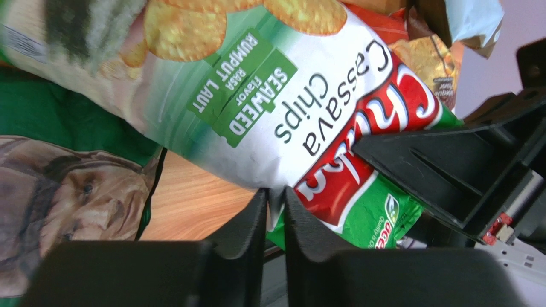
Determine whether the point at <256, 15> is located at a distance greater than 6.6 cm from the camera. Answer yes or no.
yes
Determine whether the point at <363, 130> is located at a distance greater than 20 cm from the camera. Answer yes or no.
no
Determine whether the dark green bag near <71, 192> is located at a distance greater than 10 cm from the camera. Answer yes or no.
yes
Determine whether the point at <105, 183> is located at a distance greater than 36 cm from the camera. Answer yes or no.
no
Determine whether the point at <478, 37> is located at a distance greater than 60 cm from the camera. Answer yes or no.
no
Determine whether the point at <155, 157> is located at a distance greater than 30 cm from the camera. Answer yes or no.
no
